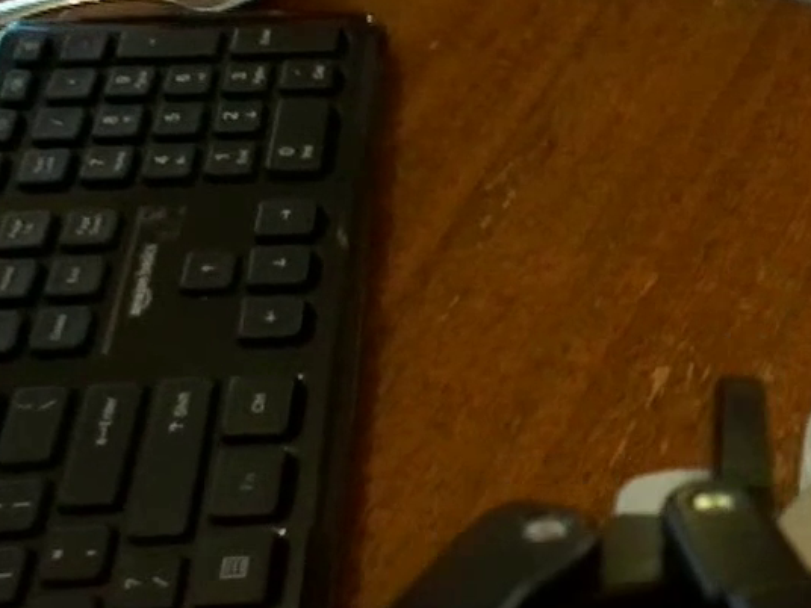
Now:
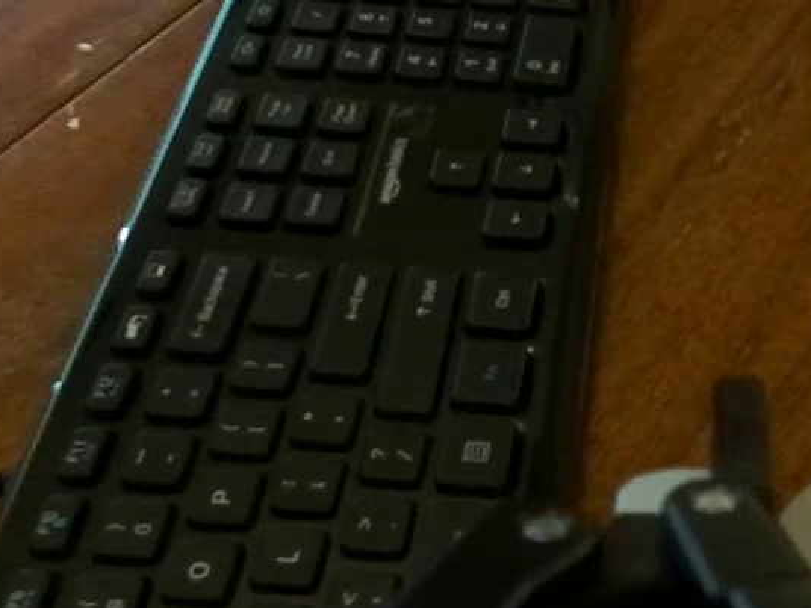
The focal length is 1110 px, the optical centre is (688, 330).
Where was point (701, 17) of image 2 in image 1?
[464, 78]
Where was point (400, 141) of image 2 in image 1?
[150, 247]
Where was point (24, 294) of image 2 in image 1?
out of view
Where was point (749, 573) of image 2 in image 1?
on the gripper
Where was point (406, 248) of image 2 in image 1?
[157, 362]
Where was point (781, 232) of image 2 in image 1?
[547, 294]
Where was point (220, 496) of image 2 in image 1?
out of view
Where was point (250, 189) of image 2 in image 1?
out of view
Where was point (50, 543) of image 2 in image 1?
out of view
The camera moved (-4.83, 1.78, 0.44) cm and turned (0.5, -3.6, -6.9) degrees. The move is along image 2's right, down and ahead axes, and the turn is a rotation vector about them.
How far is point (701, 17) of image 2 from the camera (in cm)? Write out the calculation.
Match in image 1: (464, 78)
Lens distortion: small
Corrected for the turn = (464, 78) rotated by (-0.5, 3.6, 6.9) degrees = (567, 70)
Shift in x = 567 - 701 = -134 px
Pixels from centre = 567 - 688 = -121 px
Depth = (focal length × move right - pixels from centre × move ahead) / shift = (1110 × (-4.83) - (-121) × 0.44) / (-134) = (-5361.3 - (-53.24)) / (-134) = -5308.06 / (-134) = 39.6 cm
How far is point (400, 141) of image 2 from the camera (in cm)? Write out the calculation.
Match in image 1: (150, 247)
Lens distortion: small
Corrected for the turn = (150, 247) rotated by (-0.5, 3.6, 6.9) degrees = (247, 201)
Shift in x = 247 - 400 = -153 px
Pixels from centre = 247 - 688 = -441 px
Depth = (focal length × move right - pixels from centre × move ahead) / shift = (1110 × (-4.83) - (-441) × 0.44) / (-153) = (-5361.3 - (-194.04)) / (-153) = -5167.26 / (-153) = 33.8 cm
